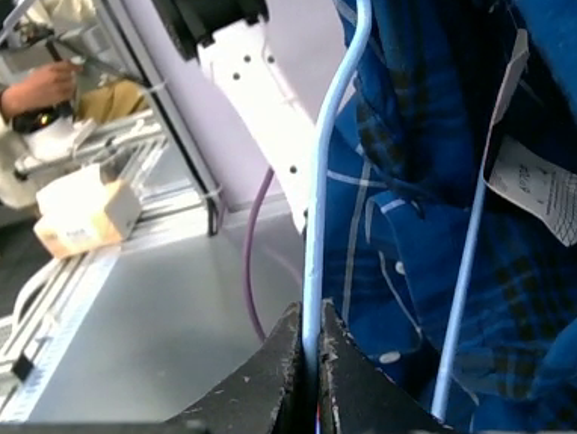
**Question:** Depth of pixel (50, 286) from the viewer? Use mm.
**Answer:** 942 mm.

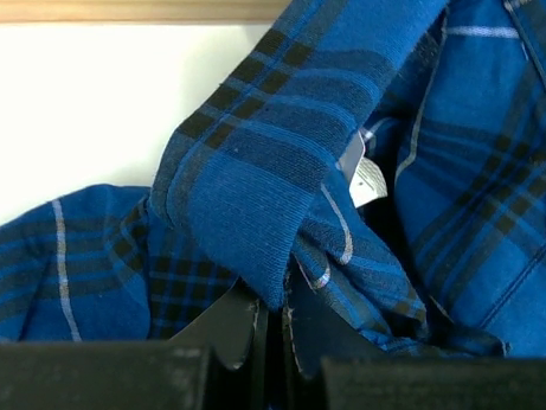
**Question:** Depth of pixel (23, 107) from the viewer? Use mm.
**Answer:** 250 mm.

